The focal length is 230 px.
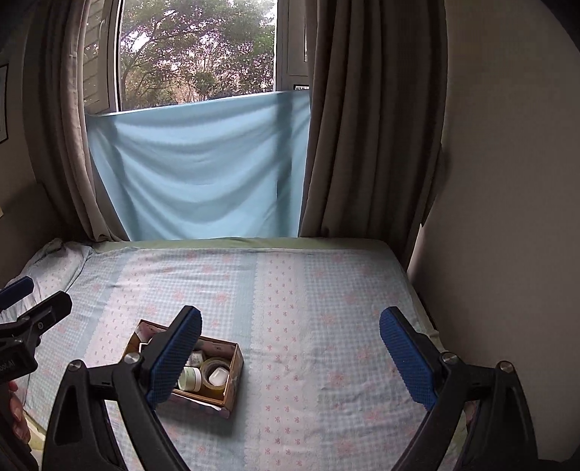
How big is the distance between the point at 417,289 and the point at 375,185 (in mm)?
541

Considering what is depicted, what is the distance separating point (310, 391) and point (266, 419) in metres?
0.139

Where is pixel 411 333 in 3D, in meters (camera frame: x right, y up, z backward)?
(0.055, -0.043, -0.087)

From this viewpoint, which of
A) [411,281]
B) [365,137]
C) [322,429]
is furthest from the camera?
[411,281]

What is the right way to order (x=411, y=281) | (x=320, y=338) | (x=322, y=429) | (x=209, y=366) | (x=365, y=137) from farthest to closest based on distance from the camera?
(x=411, y=281), (x=365, y=137), (x=320, y=338), (x=209, y=366), (x=322, y=429)

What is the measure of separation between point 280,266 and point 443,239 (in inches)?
27.02

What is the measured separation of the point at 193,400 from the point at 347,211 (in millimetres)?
921

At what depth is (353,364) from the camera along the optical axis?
1.829 ft

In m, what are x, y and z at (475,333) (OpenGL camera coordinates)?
(0.651, -0.333, -0.557)

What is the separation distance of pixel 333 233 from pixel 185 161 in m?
0.808

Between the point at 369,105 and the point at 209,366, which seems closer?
the point at 209,366

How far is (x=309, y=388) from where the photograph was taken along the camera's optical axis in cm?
50.8

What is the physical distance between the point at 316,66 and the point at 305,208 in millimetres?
606

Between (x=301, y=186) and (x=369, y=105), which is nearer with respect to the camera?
(x=369, y=105)

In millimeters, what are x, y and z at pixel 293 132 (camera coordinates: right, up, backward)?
(17, 472, -994)

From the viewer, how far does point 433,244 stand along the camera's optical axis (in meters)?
0.881

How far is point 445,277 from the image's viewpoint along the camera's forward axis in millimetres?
782

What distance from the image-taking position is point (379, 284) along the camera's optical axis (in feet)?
2.628

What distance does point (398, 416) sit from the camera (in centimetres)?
40.9

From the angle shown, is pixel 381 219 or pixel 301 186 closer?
pixel 381 219

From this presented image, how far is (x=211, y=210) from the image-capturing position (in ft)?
3.902

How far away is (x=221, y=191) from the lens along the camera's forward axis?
1133 millimetres

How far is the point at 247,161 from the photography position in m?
1.058
